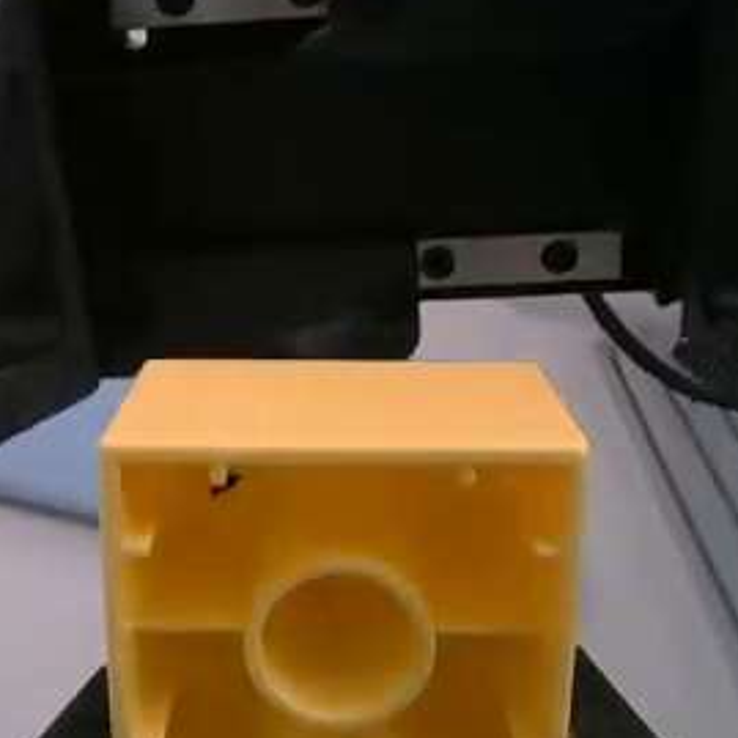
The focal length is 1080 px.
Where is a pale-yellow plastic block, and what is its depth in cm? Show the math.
Location: (341, 541)
Edge pixels: (111, 668), (569, 668)
Size in the image = 569 - 111 = 458 px
Real size ≈ 3.3 cm
Distance from the camera = focal length × real size / size in the image = 1080 × 3.3 / 458 = 7.8 cm
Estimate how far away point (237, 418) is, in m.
0.082
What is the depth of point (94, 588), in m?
0.510
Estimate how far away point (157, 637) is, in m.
0.080
